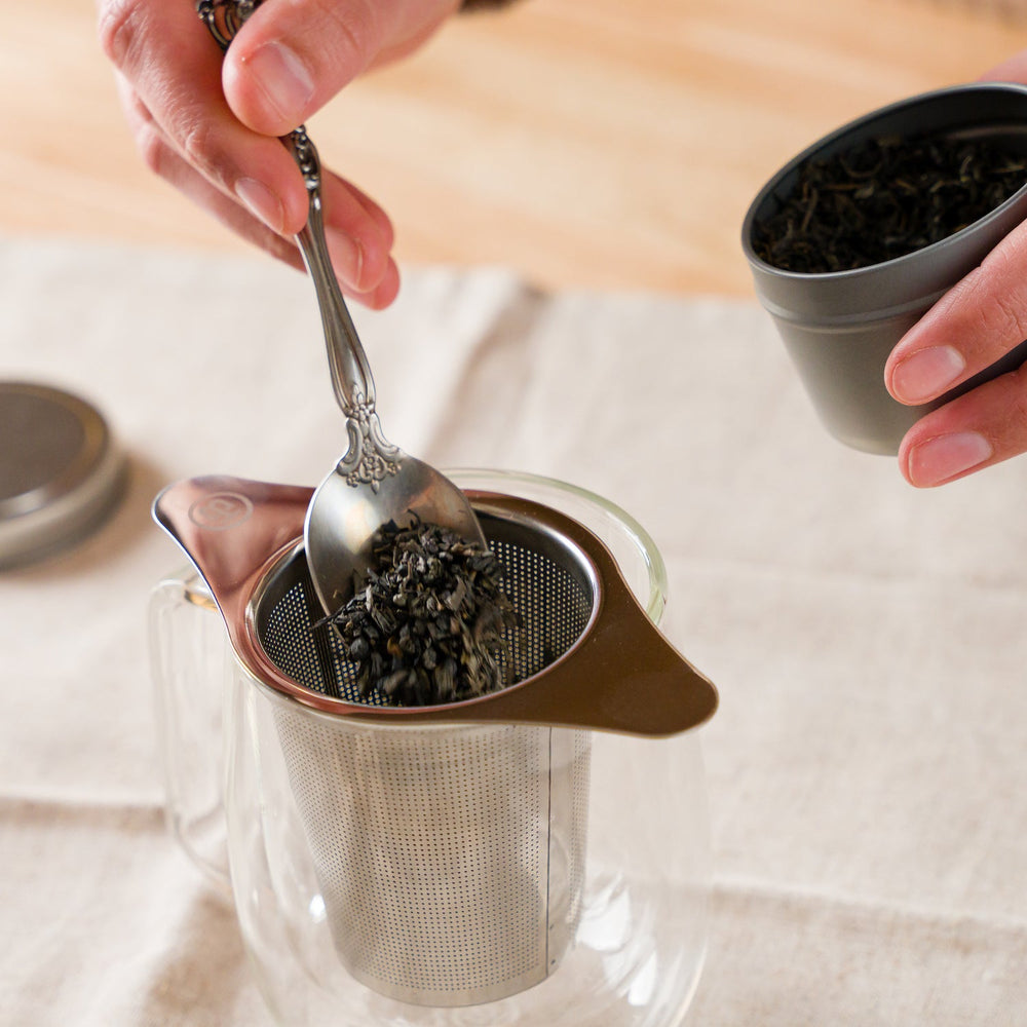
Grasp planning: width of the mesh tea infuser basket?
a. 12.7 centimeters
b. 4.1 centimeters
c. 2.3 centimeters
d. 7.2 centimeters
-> d. 7.2 centimeters
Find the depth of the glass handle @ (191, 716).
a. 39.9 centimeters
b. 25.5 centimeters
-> a. 39.9 centimeters
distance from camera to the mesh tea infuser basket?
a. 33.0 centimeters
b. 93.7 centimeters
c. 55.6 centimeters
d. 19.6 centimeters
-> a. 33.0 centimeters
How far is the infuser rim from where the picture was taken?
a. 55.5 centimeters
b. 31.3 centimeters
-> b. 31.3 centimeters
